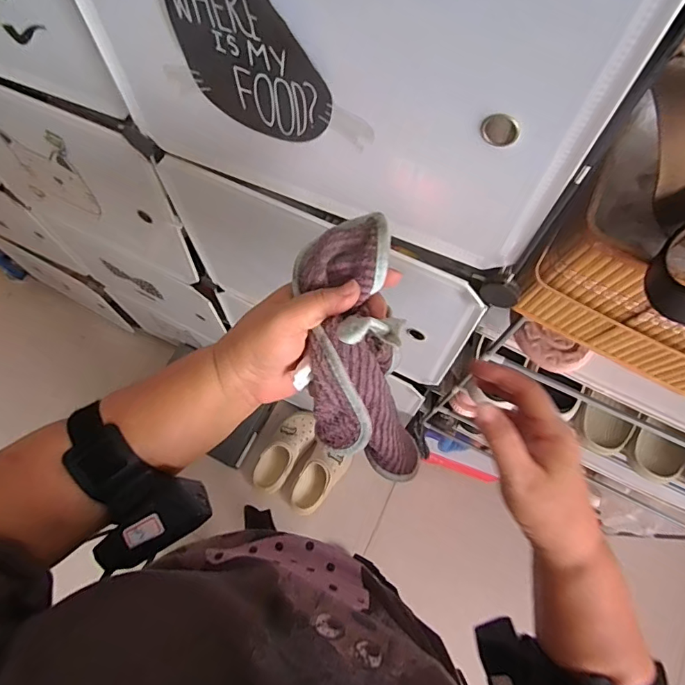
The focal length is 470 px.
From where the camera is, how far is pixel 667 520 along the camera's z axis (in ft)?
3.027

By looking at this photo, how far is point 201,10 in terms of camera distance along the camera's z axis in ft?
1.064

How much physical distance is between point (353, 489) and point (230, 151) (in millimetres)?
1048

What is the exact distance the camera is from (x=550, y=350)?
1.858 feet

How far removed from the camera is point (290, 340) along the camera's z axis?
298 mm

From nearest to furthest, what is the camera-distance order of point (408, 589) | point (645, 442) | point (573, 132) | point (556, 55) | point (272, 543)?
point (556, 55) < point (573, 132) < point (272, 543) < point (645, 442) < point (408, 589)

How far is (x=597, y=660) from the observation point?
0.281m

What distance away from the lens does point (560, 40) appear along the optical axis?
251 mm

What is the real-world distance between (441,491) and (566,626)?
950 millimetres

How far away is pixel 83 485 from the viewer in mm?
286

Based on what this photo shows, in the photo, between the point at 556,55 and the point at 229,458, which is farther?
the point at 229,458

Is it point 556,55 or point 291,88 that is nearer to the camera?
point 556,55

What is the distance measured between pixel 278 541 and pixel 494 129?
0.354 meters

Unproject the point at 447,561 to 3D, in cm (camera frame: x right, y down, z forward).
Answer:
(25.3, 53.1, 113.6)

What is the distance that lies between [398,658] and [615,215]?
0.360m

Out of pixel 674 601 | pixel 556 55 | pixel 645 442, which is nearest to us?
pixel 556 55

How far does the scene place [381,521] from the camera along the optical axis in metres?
1.252

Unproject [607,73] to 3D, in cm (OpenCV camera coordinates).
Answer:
(14.2, -14.4, 25.1)

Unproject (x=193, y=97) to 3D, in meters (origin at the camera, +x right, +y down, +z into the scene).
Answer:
(-0.130, -0.213, 0.407)

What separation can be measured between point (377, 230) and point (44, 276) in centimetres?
129.4

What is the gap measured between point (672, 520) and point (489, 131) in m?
0.954

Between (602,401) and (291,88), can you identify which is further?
(602,401)

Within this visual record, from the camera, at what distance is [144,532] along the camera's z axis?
0.290 meters
